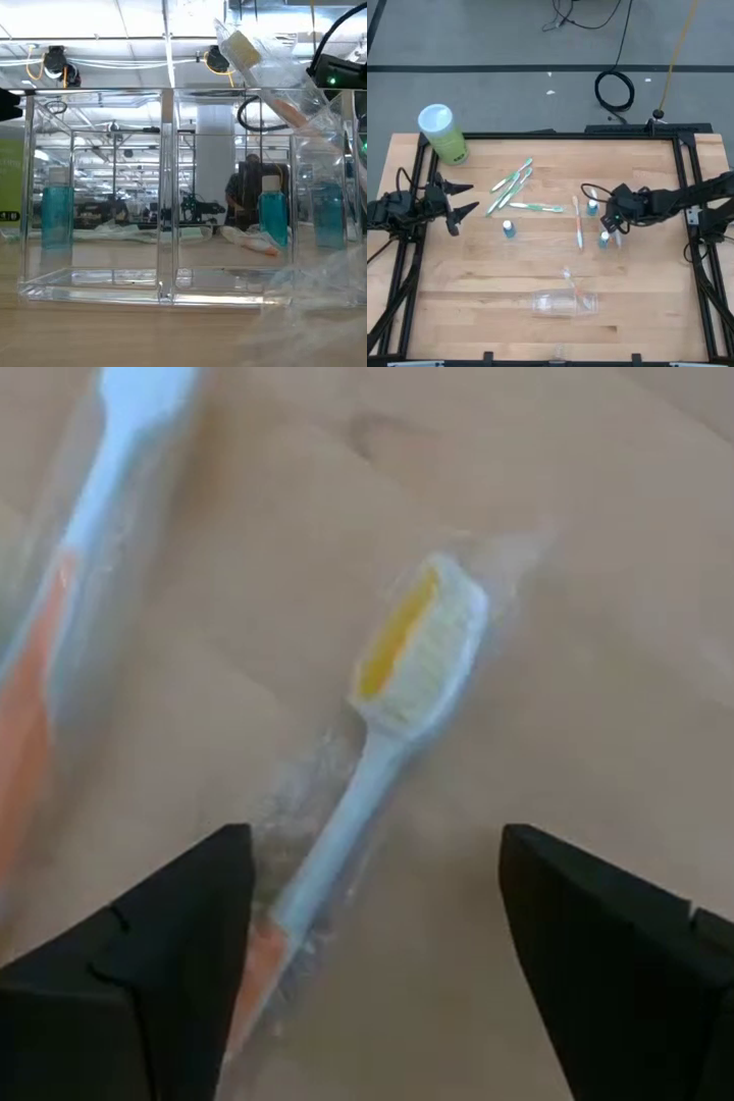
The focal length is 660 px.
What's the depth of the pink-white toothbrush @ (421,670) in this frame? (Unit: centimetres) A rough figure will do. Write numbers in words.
Eleven centimetres.
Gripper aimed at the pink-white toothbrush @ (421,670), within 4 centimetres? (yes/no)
Yes.
